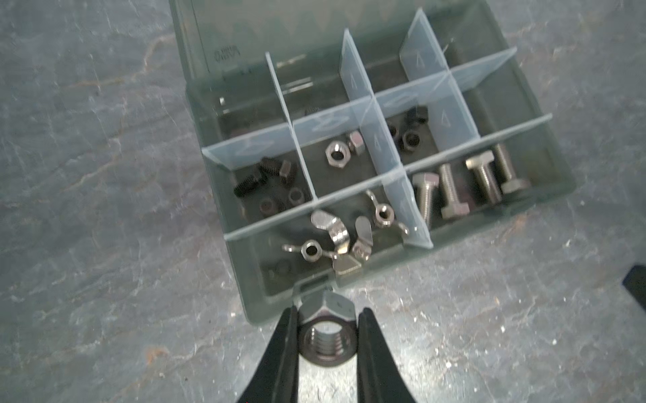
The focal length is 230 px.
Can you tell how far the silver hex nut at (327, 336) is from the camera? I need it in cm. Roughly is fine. The silver hex nut at (327, 336) sits about 8 cm away.
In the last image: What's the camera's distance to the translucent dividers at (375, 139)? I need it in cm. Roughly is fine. That's 21 cm.
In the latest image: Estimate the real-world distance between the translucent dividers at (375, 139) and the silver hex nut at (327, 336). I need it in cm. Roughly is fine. Close to 16 cm.
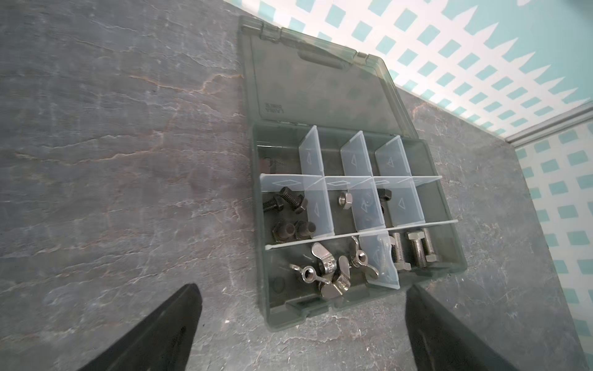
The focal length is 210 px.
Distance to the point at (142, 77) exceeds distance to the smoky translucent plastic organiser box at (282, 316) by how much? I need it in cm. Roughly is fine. Around 5 cm deeper.
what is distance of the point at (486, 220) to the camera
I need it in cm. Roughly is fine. It's about 44 cm away.
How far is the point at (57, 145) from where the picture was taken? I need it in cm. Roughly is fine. About 20 cm from the camera.
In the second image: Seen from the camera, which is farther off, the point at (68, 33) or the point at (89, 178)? The point at (68, 33) is further.
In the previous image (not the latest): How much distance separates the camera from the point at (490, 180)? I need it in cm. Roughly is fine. About 23 cm.
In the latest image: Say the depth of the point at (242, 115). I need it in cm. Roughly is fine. 29 cm, roughly.
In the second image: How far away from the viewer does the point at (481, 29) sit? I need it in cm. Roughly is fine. It's 39 cm away.
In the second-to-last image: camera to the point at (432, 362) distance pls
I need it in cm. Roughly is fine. About 21 cm from the camera.
